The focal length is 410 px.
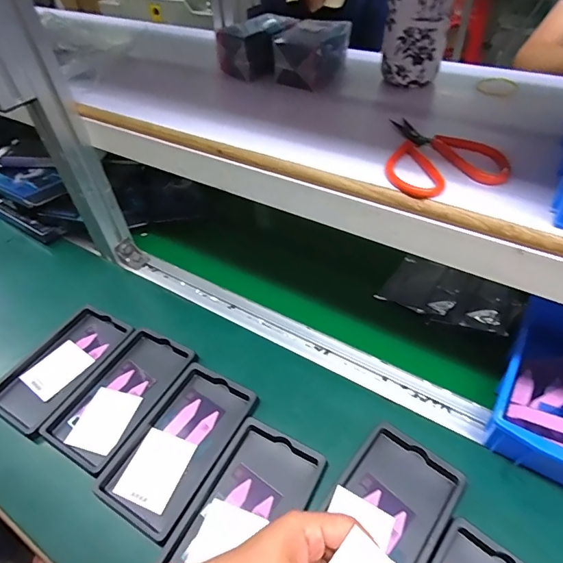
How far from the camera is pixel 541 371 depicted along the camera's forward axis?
1.456 feet

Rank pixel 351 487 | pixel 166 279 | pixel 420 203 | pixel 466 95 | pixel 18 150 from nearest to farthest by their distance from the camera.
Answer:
pixel 420 203 → pixel 351 487 → pixel 466 95 → pixel 166 279 → pixel 18 150

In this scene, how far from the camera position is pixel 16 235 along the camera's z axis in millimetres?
678

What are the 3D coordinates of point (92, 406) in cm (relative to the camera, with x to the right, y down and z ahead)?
(-21.2, 14.0, 46.0)

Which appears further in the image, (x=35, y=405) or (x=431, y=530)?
(x=35, y=405)

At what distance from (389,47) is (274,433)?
425 millimetres

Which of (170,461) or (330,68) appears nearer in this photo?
(170,461)

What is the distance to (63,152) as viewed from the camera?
48.6cm

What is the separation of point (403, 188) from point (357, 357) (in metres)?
0.238

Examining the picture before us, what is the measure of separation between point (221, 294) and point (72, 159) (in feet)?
0.826

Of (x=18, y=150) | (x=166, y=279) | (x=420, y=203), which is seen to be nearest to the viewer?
(x=420, y=203)

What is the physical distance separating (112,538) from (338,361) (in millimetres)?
293

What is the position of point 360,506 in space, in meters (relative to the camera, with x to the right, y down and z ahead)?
(0.071, 0.203, 0.371)

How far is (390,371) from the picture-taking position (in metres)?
0.477

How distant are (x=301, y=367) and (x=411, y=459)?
155 mm

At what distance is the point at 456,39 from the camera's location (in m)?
2.275

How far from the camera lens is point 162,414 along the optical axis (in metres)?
0.445

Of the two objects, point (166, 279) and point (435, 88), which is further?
point (166, 279)

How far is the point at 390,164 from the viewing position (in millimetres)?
349

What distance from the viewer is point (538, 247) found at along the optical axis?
0.959ft

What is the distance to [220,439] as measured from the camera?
41.7cm

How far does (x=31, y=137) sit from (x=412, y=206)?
68.9 cm

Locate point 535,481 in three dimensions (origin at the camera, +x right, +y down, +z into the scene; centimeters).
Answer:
(23.7, 18.6, 38.2)
